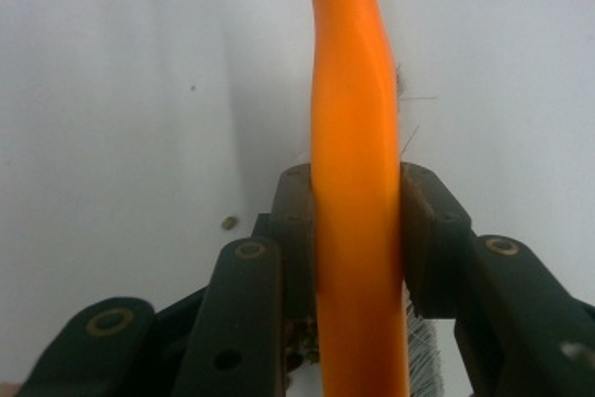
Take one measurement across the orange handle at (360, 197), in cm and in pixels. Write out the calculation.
True span ≈ 2.0 cm
Opposite edges: (315, 200), (396, 196)
Span in pixels = √((396 − 315)² + (200 − 196)²) = 81 px
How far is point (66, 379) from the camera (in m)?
0.048
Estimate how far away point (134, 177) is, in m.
0.124
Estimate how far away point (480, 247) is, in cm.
7.3
